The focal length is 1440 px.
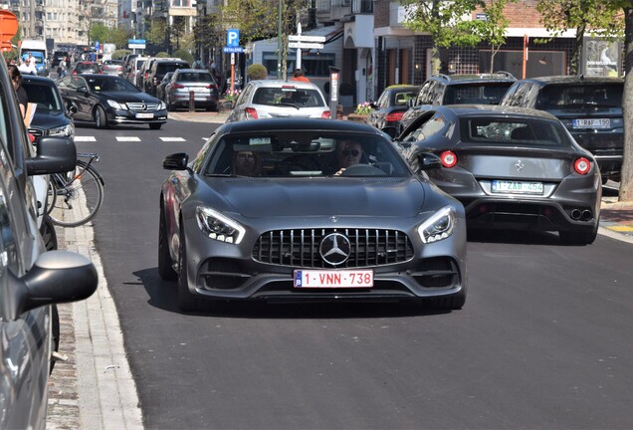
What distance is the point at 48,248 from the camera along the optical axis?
10.6 m

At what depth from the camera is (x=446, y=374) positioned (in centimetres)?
796

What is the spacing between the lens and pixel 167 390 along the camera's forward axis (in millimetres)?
7551

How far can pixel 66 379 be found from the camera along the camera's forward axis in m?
7.64

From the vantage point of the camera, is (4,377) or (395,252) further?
(395,252)

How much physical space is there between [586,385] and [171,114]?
4570 centimetres

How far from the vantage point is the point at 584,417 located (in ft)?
22.9

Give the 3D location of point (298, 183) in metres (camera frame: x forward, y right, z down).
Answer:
(10.32, -0.13, -0.22)

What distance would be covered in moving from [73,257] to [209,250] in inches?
217

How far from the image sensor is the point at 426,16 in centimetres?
4428

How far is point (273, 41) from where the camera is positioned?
235 ft

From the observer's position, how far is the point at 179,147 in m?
31.9

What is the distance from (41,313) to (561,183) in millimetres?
10424

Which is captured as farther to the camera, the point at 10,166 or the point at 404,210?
the point at 404,210

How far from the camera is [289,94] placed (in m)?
28.7

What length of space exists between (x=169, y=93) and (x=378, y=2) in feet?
35.1

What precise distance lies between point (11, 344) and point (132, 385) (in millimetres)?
3979

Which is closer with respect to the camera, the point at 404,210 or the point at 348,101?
the point at 404,210

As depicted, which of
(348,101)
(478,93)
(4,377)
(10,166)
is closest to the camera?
(4,377)

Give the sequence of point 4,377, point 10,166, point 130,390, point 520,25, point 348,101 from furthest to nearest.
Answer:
point 348,101
point 520,25
point 130,390
point 10,166
point 4,377

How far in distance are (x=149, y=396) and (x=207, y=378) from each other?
51 centimetres

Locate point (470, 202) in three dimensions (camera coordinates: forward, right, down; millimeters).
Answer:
(14281, 1527, -124)

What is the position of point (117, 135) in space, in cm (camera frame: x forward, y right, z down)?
(3612, -499, -199)
